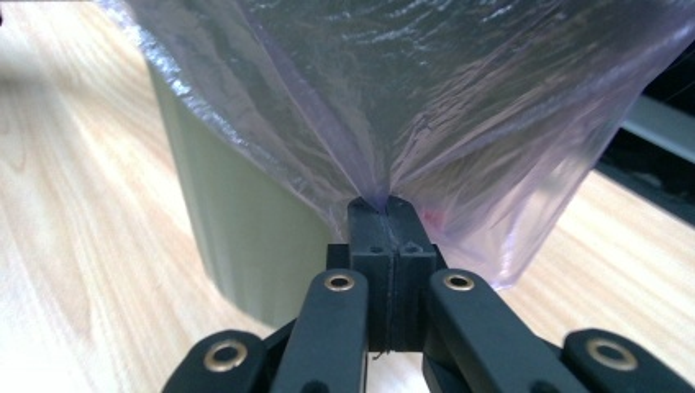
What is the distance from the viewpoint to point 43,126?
27.8cm

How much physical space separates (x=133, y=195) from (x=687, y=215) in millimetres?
2162

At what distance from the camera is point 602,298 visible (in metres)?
0.269

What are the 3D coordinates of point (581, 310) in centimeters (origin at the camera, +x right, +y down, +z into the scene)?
(17.0, 8.3, 25.6)

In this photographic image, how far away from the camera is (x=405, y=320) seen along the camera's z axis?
80 millimetres

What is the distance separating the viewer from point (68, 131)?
0.279 meters

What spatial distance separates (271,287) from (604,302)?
251 millimetres

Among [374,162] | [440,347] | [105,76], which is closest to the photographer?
[440,347]

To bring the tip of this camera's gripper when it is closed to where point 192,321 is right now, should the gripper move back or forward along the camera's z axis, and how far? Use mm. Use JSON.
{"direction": "forward", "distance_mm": 81}

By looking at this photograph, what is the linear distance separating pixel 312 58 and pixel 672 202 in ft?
7.223

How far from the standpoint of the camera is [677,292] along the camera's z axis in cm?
29.3

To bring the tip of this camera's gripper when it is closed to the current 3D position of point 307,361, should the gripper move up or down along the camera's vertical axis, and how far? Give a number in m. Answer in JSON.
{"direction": "down", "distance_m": 0.017}

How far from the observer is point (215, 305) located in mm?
203

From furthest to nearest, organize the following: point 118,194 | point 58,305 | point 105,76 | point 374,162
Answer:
1. point 105,76
2. point 118,194
3. point 58,305
4. point 374,162

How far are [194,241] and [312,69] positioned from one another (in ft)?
0.586

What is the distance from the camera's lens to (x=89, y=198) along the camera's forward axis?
237 millimetres

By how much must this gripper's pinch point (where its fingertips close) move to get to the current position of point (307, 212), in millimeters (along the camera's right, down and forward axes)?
(-22, -1, 12)

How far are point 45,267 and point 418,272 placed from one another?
22.1 centimetres

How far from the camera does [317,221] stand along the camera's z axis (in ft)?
0.417

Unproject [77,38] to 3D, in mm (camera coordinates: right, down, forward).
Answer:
(-293, -173, 386)

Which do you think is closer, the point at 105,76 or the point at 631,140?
the point at 105,76

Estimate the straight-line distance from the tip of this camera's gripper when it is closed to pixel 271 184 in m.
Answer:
0.036

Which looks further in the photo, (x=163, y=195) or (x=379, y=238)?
(x=163, y=195)

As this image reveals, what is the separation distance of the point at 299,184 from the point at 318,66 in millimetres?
39

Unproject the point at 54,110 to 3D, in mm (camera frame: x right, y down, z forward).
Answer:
(-243, -72, 294)

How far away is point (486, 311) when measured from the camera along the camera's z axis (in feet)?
0.199
